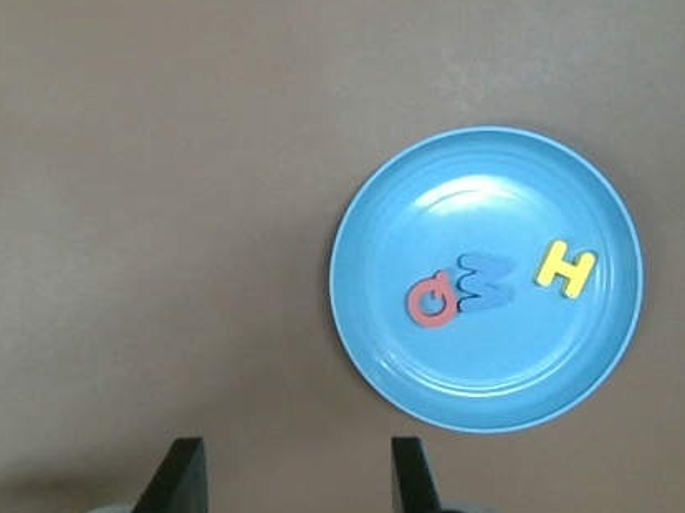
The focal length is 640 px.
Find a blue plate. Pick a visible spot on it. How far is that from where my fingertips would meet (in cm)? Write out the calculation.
Where the fingertips would meet: at (297, 465), depth ≈ 16.4 cm
Blue plate: at (488, 272), depth ≈ 42.3 cm
Ahead = object depth - fingertip depth = 42.3 - 16.4 = 25.9 cm
Right of the fingertips ≈ 10.9 cm
Down from the fingertips ≈ -3.4 cm
Total distance = √(ahead² + right² + down²) = √(25.9² + 10.9² + (-3.4)²) = 28.3 cm
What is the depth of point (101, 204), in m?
0.449
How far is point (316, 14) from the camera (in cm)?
42.6
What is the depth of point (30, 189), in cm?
45.2
